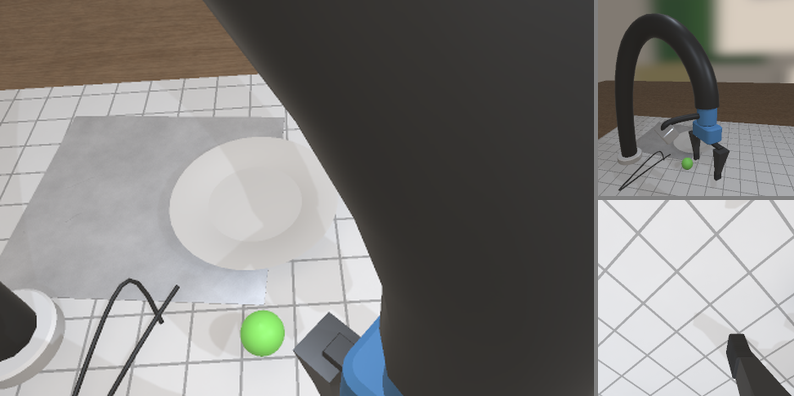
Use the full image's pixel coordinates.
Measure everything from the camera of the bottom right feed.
Input: distance from camera to the surface at <640, 257>? Use m. Round it.
Output: 0.22 meters
Input: Is it more than 0.16 meters from the camera to the surface at <712, 251>? Answer yes or no.
Output: yes
Input: What's the range from the camera to the surface at <787, 260>? Use m. Round it.
Output: 0.23 meters
Input: Which is the more distant of the surface at <684, 291> and the surface at <616, 369>?
Output: the surface at <616, 369>
Input: What's the depth to the surface at <643, 298>? Use m. Round it.
Output: 0.24 meters
